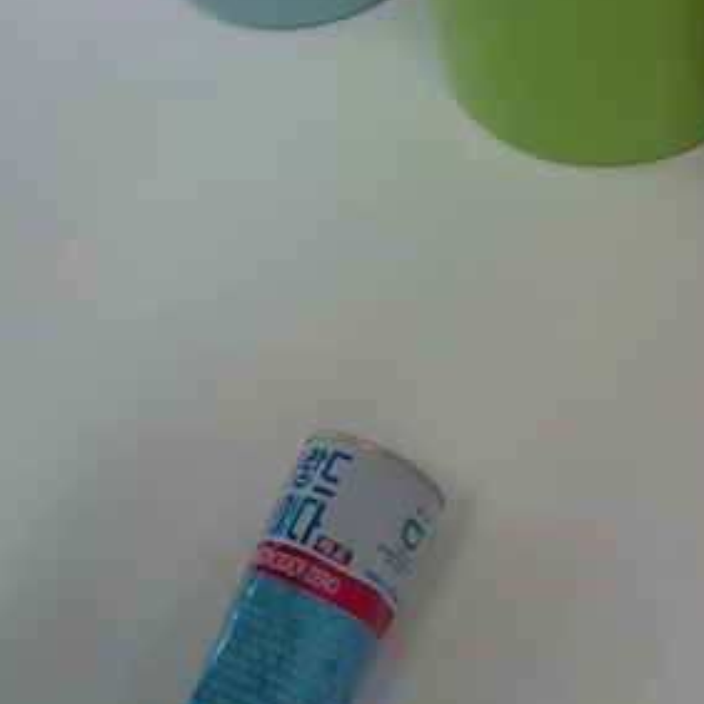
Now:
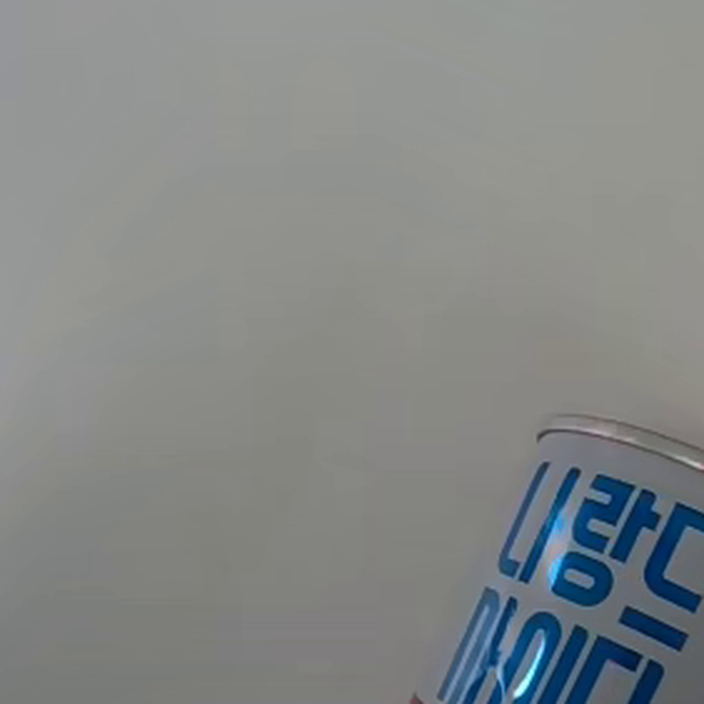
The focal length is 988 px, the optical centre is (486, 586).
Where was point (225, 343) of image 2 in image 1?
[161, 424]
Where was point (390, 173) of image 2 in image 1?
[241, 346]
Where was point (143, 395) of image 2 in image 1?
[119, 449]
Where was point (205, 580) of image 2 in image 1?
[151, 530]
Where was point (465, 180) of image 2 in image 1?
[275, 349]
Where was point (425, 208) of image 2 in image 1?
[257, 362]
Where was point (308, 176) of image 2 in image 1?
[201, 348]
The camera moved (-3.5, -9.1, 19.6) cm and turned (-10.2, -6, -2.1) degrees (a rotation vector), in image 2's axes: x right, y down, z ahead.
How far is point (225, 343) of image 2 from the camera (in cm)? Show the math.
In image 1: (161, 424)
Lens distortion: small
With the camera's turn undone = (161, 424) rotated by (10.2, 6, 2.1) degrees = (270, 233)
Disparity in y = 233 - 343 = -110 px
Pixels from centre = 233 - 586 = -353 px
Depth = (focal length * move down - pixels from centre * move ahead) / disparity = (988 * (-9.1) - (-353) * 19.6) / (-110) = (-8990.8 - (-6918.8)) / (-110) = -2072 / (-110) = 18.8 cm
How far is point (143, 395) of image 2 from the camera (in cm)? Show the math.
In image 1: (119, 449)
Lens distortion: small
With the camera's turn undone = (119, 449) rotated by (10.2, 6, 2.1) degrees = (229, 259)
Disparity in y = 259 - 395 = -136 px
Pixels from centre = 259 - 586 = -327 px
Depth = (focal length * move down - pixels from centre * move ahead) / disparity = (988 * (-9.1) - (-327) * 19.6) / (-136) = (-8990.8 - (-6409.2)) / (-136) = -2581.6 / (-136) = 19.0 cm
